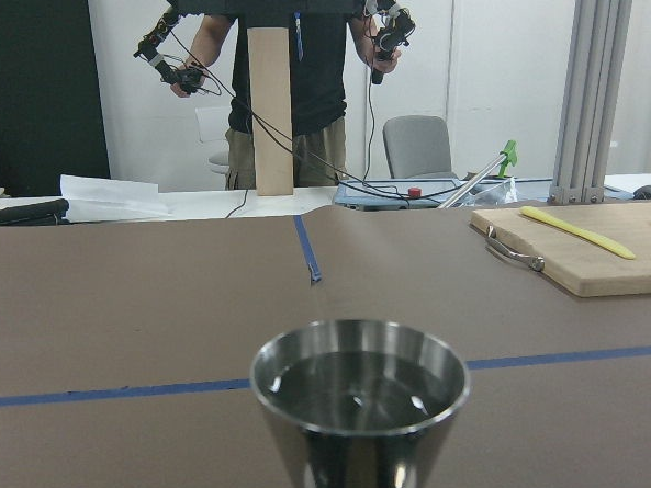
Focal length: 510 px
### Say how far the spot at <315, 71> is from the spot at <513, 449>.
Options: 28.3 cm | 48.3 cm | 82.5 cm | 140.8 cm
140.8 cm

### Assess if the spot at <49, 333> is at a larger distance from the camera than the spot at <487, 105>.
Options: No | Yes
No

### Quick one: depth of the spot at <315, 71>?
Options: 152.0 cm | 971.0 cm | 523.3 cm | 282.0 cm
152.0 cm

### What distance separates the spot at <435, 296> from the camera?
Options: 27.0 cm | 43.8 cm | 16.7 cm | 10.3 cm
43.8 cm

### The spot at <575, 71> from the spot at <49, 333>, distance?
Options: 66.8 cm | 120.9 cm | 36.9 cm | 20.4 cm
66.8 cm

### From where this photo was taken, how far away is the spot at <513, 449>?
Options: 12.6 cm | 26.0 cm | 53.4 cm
26.0 cm

